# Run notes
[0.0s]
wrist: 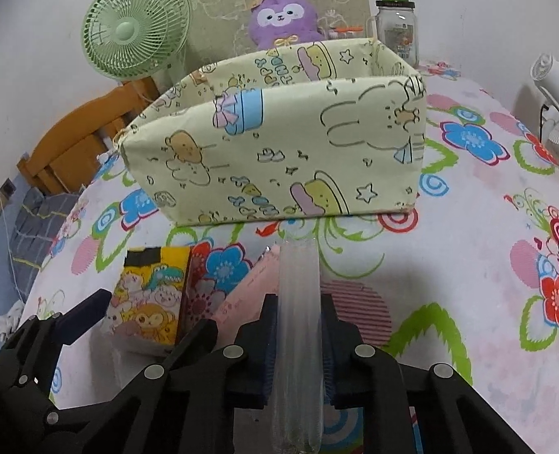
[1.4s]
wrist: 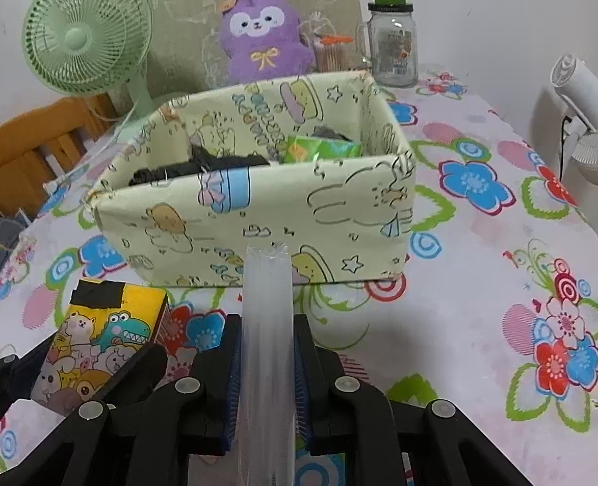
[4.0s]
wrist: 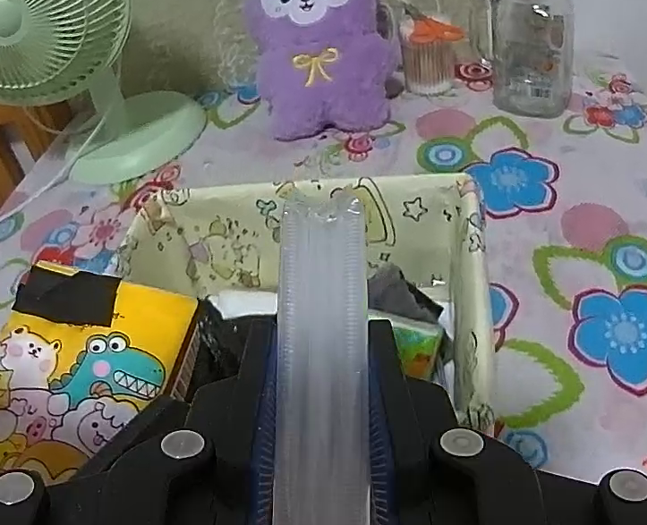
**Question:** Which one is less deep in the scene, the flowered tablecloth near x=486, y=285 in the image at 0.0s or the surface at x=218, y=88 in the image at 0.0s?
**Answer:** The flowered tablecloth near x=486, y=285 in the image at 0.0s sits closer.

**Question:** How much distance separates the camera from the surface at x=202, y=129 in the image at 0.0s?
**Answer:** Around 12.6 cm.

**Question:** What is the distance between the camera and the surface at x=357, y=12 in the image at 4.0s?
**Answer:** Maybe 47.8 cm.

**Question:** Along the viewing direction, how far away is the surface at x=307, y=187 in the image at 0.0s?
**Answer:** That's 15.5 cm.

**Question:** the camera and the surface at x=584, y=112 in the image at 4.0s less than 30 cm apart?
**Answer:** nope

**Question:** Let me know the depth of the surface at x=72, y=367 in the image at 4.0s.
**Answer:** It's roughly 12.4 cm from the lens.

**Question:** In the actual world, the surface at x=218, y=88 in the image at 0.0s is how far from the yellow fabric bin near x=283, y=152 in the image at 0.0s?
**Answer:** I get 17.3 cm.

